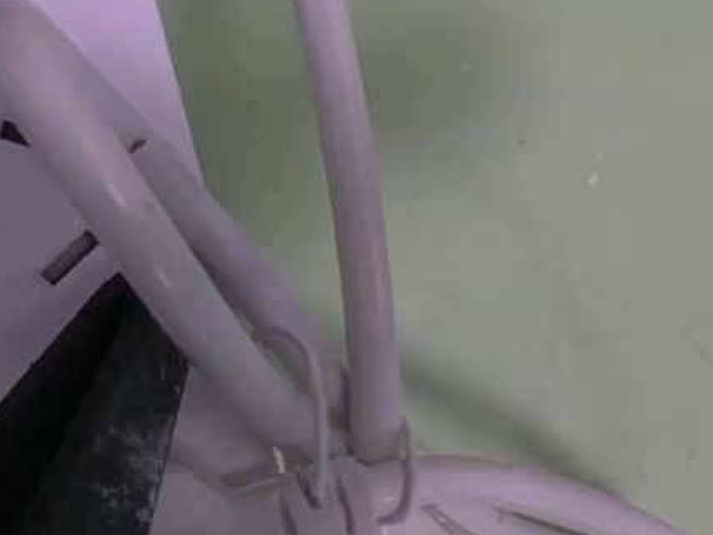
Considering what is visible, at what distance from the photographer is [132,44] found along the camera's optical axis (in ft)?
0.463

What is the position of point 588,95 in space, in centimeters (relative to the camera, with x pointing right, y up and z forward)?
(3.9, 2.9, 17.8)

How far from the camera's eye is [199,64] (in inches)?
6.20

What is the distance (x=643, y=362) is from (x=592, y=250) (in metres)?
0.024

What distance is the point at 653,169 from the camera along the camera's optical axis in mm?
184

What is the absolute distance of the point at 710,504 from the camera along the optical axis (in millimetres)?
198

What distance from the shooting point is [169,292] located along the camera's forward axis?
113 mm

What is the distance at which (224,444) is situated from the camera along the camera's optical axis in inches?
5.34

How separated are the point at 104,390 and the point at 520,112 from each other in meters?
0.095

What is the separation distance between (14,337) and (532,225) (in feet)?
0.269

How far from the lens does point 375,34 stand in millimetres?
165

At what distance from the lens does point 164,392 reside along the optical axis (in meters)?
0.118

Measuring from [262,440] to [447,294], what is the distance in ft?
0.173

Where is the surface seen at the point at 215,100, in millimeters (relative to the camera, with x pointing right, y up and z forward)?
(-19, 23, 159)

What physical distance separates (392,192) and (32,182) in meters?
0.054

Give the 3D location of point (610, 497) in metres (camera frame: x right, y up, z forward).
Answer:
(0.045, -0.041, 0.185)

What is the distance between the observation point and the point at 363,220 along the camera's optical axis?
162 millimetres
